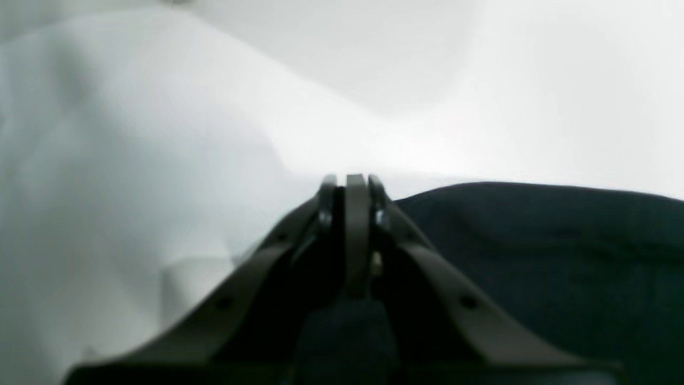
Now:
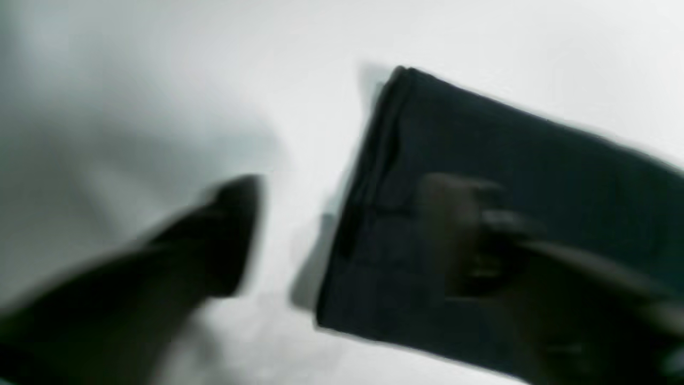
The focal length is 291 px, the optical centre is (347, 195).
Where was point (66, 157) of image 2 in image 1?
out of view
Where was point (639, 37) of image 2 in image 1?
[633, 162]
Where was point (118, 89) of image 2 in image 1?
[18, 328]
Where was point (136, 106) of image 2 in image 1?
[37, 347]
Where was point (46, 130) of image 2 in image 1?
out of view
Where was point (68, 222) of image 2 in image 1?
out of view
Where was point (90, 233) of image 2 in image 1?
out of view
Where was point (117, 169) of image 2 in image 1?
out of view
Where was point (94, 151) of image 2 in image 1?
out of view
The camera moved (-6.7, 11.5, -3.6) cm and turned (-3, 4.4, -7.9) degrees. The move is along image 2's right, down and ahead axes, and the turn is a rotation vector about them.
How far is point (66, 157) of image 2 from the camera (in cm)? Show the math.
Same point in image 1: out of view, so can't triangulate
Depth ≈ 18.9 cm
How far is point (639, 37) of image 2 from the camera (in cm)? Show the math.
Same point in image 1: (633, 162)
Lens distortion: too large to triangulate
Depth ≈ 21.7 cm
